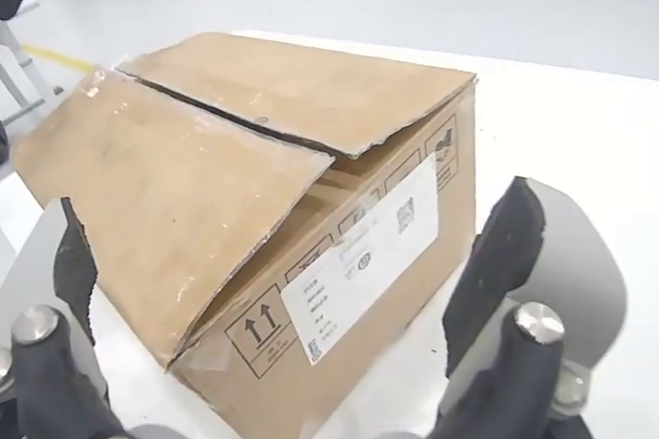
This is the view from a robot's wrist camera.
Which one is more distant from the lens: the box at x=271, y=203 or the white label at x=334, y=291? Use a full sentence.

Out of the box at x=271, y=203 and the white label at x=334, y=291, the one further from the camera is the white label.

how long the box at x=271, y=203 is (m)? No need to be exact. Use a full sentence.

Based on the photo, the length of the box at x=271, y=203 is estimated at 0.33 m.

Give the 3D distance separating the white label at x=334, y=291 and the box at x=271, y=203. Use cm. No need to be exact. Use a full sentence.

The distance separating the white label at x=334, y=291 and the box at x=271, y=203 is roughly 7 cm.

